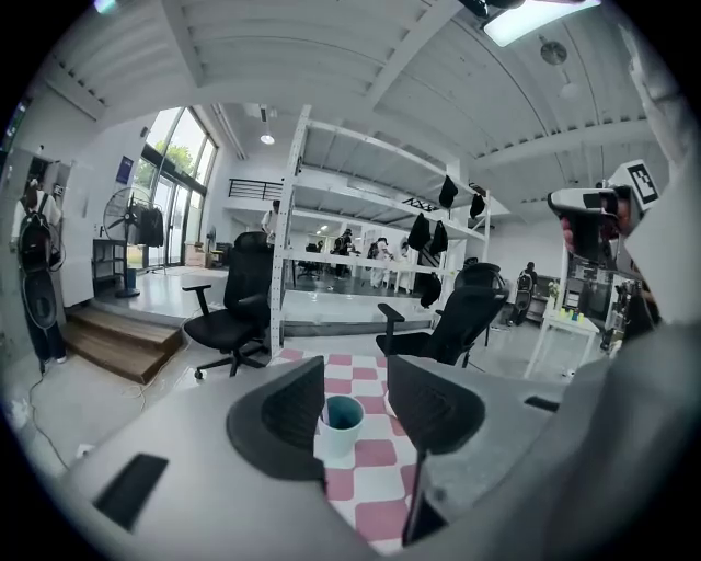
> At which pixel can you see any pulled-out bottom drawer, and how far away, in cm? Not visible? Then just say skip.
skip
> Of the two, the surface at [441, 348] and the cup seen at [342, 424], which is closest to the camera? Not visible? Then just say skip.
The nearer one is the cup seen at [342, 424].
> Which is closest to the camera between the surface at [452, 147] and the surface at [412, 244]?
That's the surface at [412, 244].
